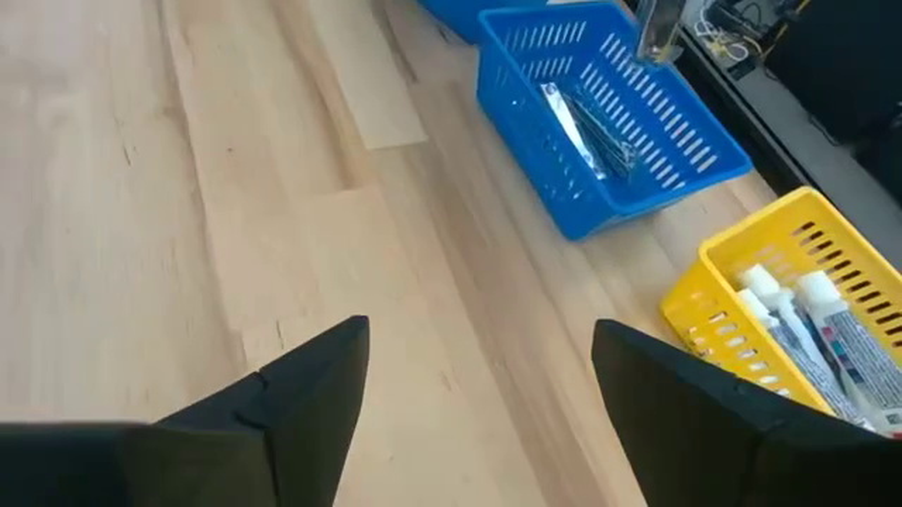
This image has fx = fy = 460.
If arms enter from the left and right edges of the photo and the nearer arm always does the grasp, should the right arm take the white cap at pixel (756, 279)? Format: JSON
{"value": "yes"}
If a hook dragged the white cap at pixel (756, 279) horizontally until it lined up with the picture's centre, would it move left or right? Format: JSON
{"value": "left"}
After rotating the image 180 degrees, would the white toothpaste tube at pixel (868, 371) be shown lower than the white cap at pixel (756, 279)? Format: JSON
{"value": "no"}
